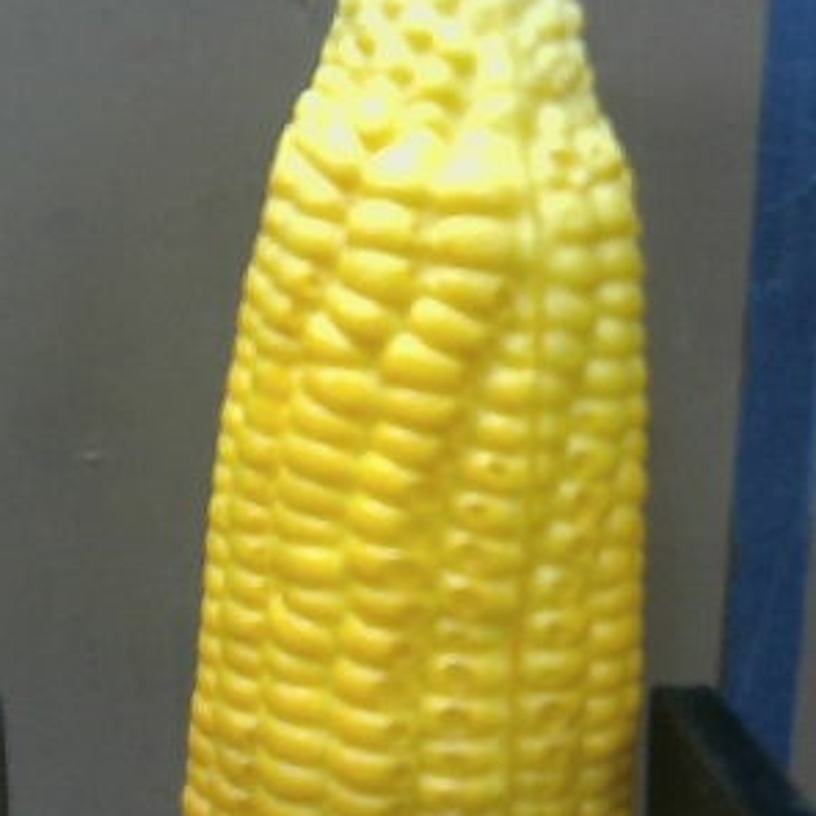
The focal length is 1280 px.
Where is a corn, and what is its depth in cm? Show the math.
Location: (417, 690)
Edge pixels: (234, 359), (644, 384)
Size in pixels = sqrt((644 - 234)**2 + (384 - 359)**2) = 411 px
Actual size ~ 4.1 cm
Distance = focal length * actual size / size in pixels = 1280 * 4.1 / 411 = 12.8 cm
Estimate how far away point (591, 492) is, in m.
0.122
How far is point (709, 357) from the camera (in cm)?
15.6
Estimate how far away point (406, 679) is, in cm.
12.1
